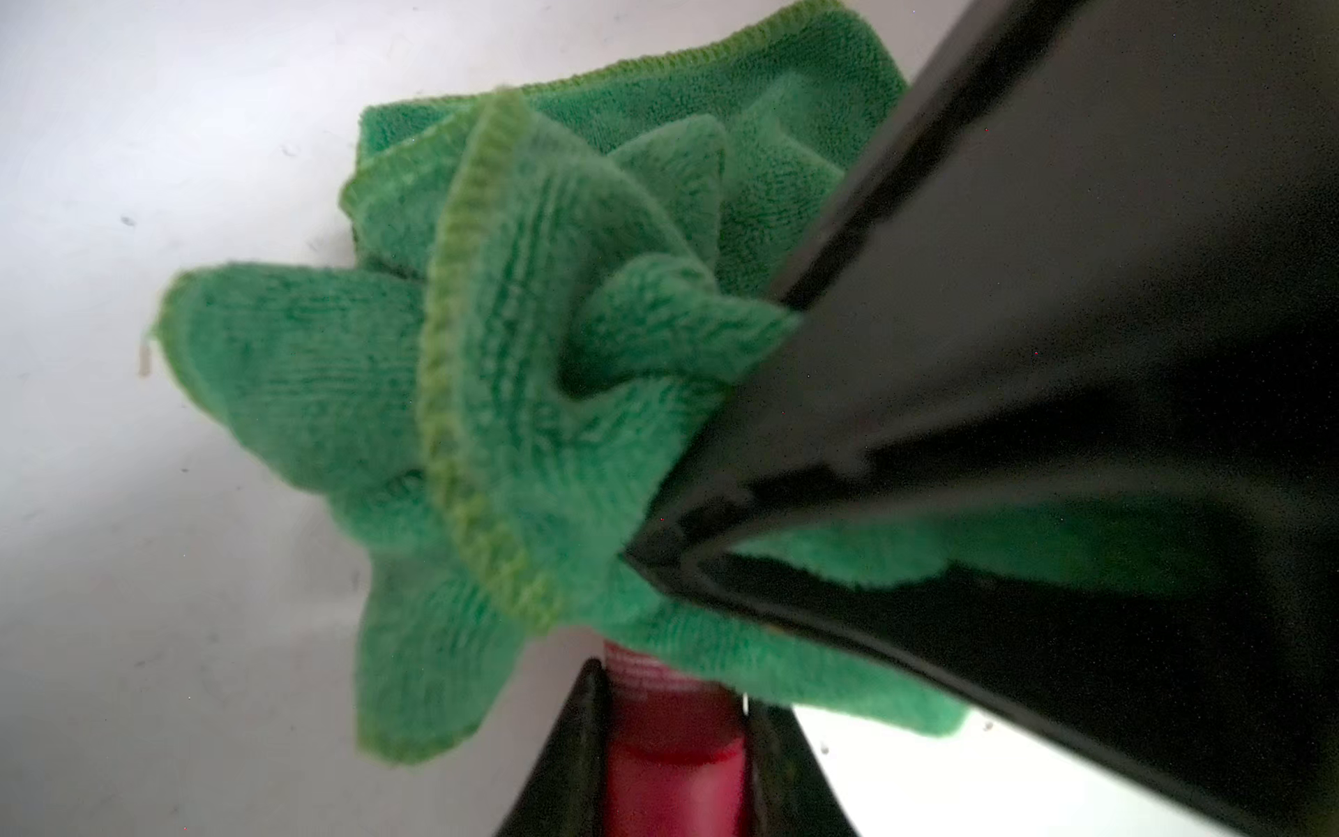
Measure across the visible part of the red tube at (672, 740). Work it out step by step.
Physical size ~ 2.1 cm
Edges: (609, 740), (744, 740)
Apparent size = 744 - 609 = 135 px
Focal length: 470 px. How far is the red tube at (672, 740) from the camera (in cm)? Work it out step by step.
Depth = focal length * physical size / apparent size = 470 * 2.1 / 135 = 7.3 cm
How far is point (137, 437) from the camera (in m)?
0.101
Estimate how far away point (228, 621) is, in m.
0.099
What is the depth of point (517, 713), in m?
0.103
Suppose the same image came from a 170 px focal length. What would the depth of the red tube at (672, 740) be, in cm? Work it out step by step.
Depth = focal length * physical size / apparent size = 170 * 2.1 / 135 = 2.6 cm
